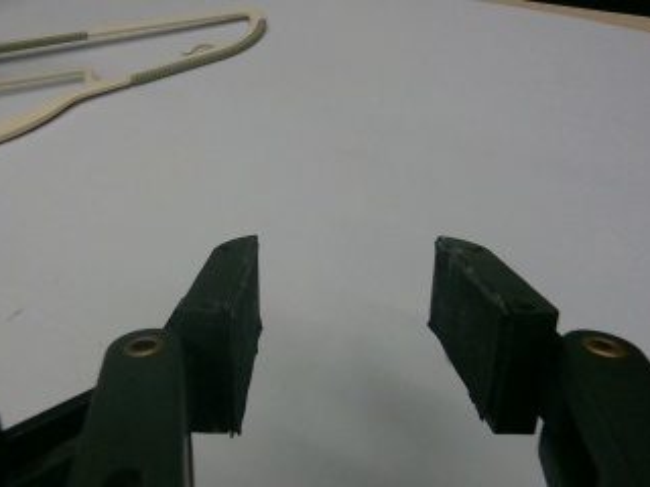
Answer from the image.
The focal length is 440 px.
Looking at the spot at (112, 252) and the spot at (326, 337), what sits nearer the lens is the spot at (326, 337).
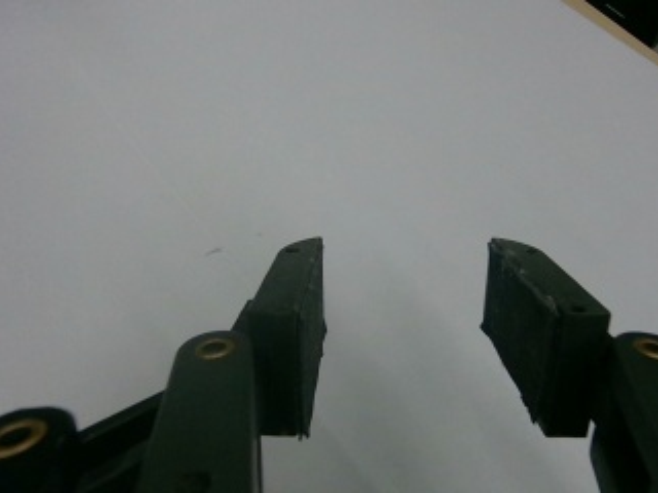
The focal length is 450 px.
Looking at the spot at (338, 93) and the spot at (611, 120), what sits nearer the lens is the spot at (338, 93).
